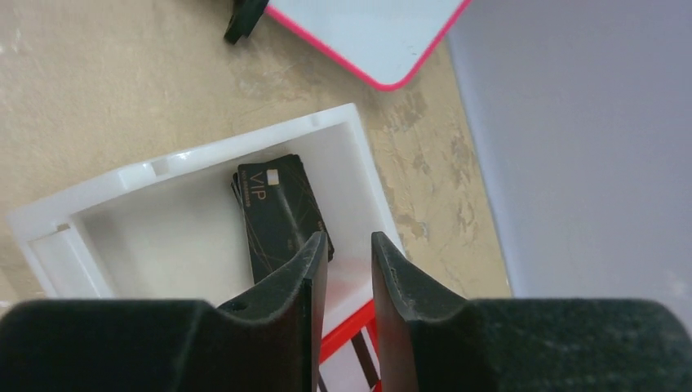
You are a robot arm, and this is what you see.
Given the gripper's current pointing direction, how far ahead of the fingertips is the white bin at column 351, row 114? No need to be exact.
102 millimetres.
